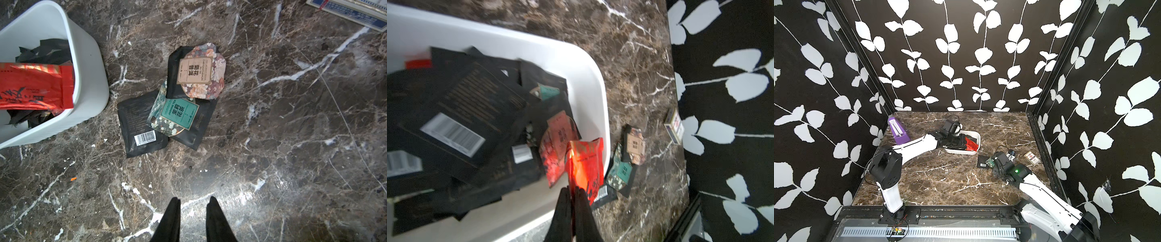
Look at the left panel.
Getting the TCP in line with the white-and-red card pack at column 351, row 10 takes 18.5 cm right and 12.8 cm up.
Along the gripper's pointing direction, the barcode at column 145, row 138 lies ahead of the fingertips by 12.4 cm.
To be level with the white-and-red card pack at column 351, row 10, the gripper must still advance 13.5 cm.
